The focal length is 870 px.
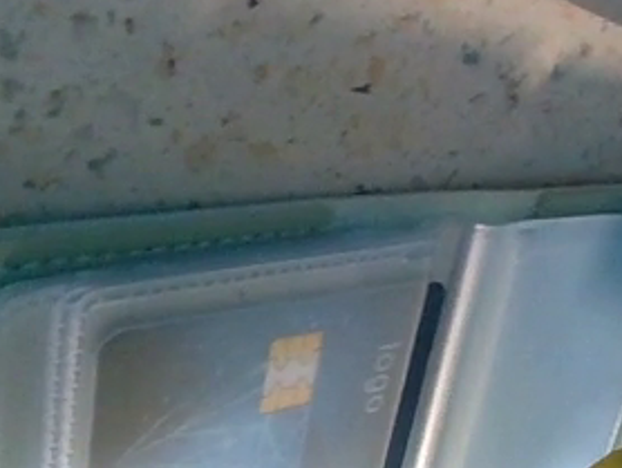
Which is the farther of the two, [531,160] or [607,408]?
[607,408]

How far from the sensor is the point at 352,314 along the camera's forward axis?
0.116 meters

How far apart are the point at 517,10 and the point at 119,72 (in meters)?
0.063

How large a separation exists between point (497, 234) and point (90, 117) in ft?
0.214

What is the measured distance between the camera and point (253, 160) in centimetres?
11.1

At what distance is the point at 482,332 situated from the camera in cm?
13.9

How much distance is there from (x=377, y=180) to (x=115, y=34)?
1.75 inches

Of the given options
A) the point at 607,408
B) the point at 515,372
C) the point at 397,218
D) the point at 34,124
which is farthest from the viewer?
the point at 607,408

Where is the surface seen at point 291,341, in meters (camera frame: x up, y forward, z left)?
(-0.014, 0.111, 0.002)

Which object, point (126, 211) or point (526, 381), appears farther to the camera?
point (526, 381)

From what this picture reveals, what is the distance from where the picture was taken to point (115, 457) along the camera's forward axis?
0.330 feet

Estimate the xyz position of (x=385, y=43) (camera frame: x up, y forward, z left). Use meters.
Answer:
(0.025, 0.117, -0.010)

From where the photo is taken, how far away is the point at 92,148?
0.098 metres

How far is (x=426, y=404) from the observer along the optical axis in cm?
13.6

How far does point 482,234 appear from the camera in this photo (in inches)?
5.17

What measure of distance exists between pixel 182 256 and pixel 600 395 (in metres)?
0.107

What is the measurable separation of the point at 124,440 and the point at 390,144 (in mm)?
54

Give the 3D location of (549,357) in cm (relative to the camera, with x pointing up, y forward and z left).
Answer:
(-2.3, 15.5, -4.4)

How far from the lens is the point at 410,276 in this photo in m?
0.121

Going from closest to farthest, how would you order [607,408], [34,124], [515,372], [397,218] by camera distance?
[34,124] < [397,218] < [515,372] < [607,408]

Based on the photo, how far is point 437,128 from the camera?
128mm

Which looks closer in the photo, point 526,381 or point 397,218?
point 397,218
